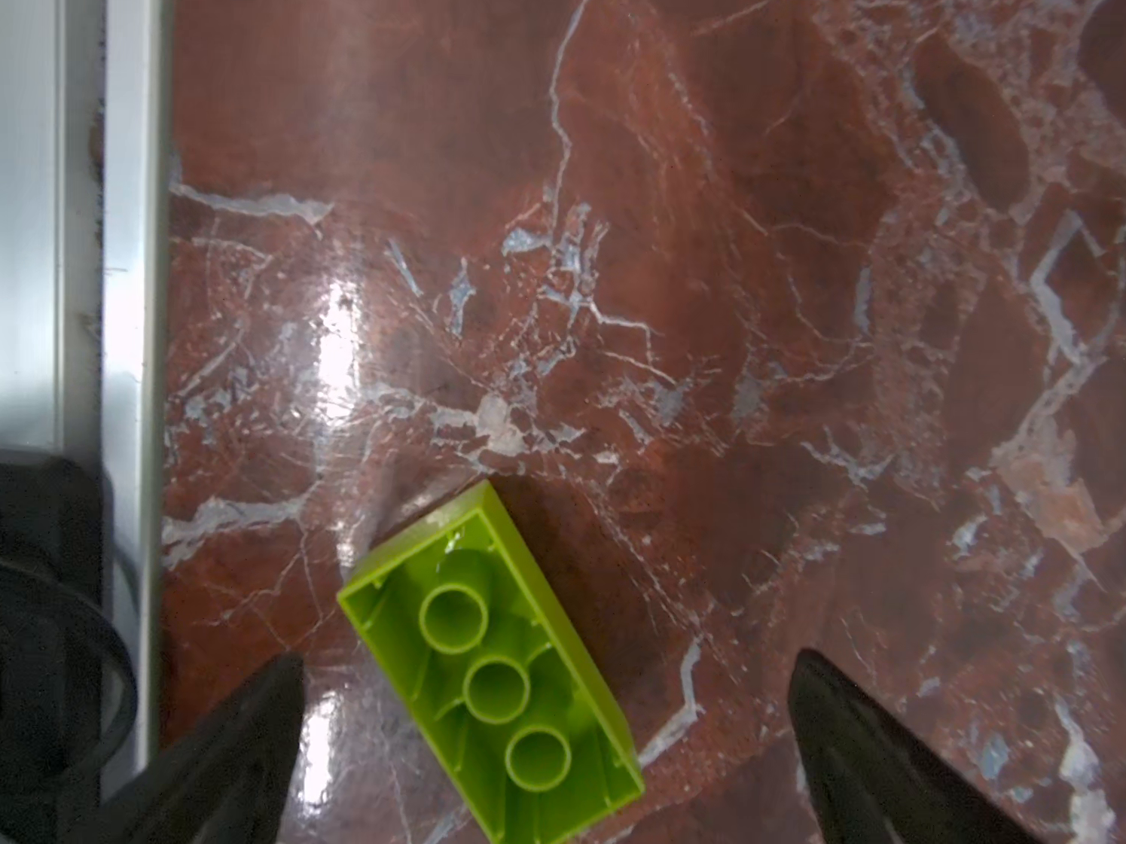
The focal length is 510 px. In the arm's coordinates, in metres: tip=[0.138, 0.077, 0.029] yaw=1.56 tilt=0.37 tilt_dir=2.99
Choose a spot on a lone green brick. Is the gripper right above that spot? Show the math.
Lone green brick: pixel (486, 668)
Going straight down, the gripper lands at: (535, 666)
Offset right in the picture ≈ -0.010 m
Offset up in the picture ≈ -0.001 m
Picture right, in the arm's axes = (cos(yaw), sin(yaw)) = (cos(1.56), sin(1.56)) = (0.011, 1.000)
Picture up, in the arm's axes = (-sin(yaw), cos(yaw)) = (-1.000, 0.011)
Move = offset right · picture right + offset up · picture up = -0.010 · (0.011, 1.000) + (-0.001) · (-1.000, 0.011) = (0.001, -0.010) m
Goal = tip + move = (0.138, 0.077) + (0.001, -0.010) = (0.139, 0.067) m
Distance to move = √(0.001² + (-0.010)²) = 0.010 m
Lined up (within 0.02 m)? 0.010 < 0.02, so yes
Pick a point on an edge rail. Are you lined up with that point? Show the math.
Edge rail: pixel (135, 175)
Going straight down, the gripper lands at: (535, 666)
Offset right in the picture ≈ -0.083 m
Offset up in the picture ≈ 0.092 m
Picture right, in the arm's axes = (cos(yaw), sin(yaw)) = (cos(1.56), sin(1.56)) = (0.011, 1.000)
Picture up, in the arm's axes = (-sin(yaw), cos(yaw)) = (-1.000, 0.011)
Move = offset right · picture right + offset up · picture up = -0.083 · (0.011, 1.000) + 0.092 · (-1.000, 0.011) = (-0.093, -0.082) m
Goal = tip + move = (0.138, 0.077) + (-0.093, -0.082) = (0.045, -0.005) m
Distance to move = √((-0.093)² + (-0.082)²) = 0.124 m
Lined up (within 0.02 m)? 0.124 ≥ 0.02, so no
